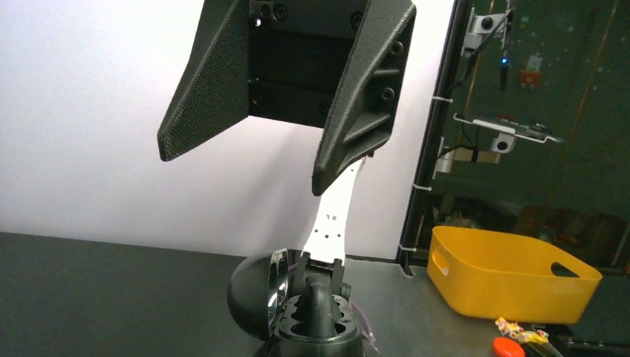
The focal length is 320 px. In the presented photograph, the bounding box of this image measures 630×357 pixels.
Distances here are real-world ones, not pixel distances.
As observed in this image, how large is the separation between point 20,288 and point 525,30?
2.895m

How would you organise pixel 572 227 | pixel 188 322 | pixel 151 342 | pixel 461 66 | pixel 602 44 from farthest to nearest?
pixel 572 227, pixel 602 44, pixel 461 66, pixel 188 322, pixel 151 342

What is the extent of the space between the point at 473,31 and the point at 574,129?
2428 millimetres

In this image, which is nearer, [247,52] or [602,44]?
[247,52]

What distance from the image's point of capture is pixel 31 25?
0.619 meters

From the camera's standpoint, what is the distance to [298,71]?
0.165 meters

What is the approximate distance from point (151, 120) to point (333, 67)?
62.8cm

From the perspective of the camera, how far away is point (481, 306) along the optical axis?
0.609m

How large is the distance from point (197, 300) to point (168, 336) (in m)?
0.092

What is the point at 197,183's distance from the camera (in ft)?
2.345

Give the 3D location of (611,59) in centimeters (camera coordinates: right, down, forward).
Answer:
(213.8, -88.8, 233.2)

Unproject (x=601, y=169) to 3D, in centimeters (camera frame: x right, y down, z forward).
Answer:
(225.6, -9.5, 254.1)

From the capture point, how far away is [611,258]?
2.758 m

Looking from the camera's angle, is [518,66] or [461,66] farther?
[518,66]

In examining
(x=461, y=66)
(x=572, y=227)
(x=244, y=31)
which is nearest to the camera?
(x=244, y=31)

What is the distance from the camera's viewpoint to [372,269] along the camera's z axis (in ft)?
2.490

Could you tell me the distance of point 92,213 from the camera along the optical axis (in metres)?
0.716

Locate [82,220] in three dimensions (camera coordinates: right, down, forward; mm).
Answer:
(-527, 88, 718)

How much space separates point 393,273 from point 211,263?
412mm

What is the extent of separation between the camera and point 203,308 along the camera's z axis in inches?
21.62

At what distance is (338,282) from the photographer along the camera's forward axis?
0.439 m

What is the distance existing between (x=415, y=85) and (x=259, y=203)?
435 mm

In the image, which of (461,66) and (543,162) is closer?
(461,66)
